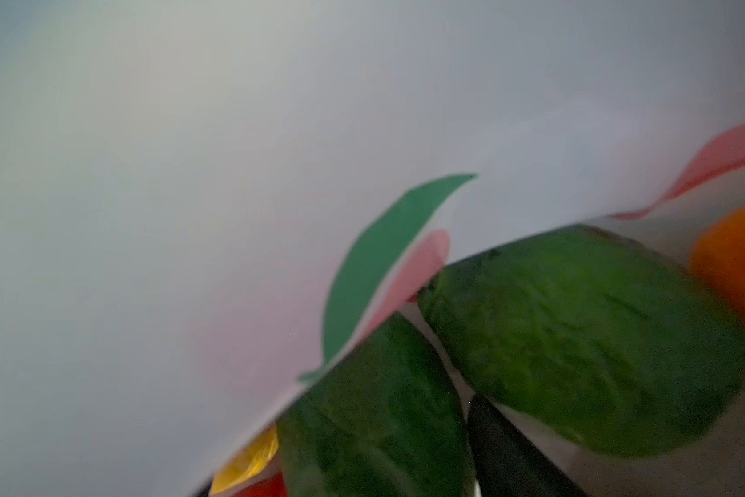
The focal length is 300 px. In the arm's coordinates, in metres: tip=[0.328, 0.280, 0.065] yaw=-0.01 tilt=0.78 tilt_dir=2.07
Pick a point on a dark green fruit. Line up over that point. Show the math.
Dark green fruit: at (371, 434)
Where the gripper would land: (335, 413)
Error right in the image ≈ 0.015 m
Error up in the image ≈ 0.000 m
Image right, in the arm's axes = (cos(yaw), sin(yaw)) = (cos(-0.01), sin(-0.01)) = (1.000, -0.010)
Image up, in the arm's axes = (-sin(yaw), cos(yaw)) = (0.010, 1.000)
Move = error right * image right + error up * image up = 0.015 * (1.000, -0.010) + 0.000 * (0.010, 1.000) = (0.015, 0.000) m
New position = tip + move = (0.328, 0.280) + (0.015, 0.000) = (0.343, 0.280) m
Length of the move = sqrt(0.015^2 + 0.000^2) = 0.015 m
Already lined up (within 0.02 m)? 0.015 < 0.02, so yes
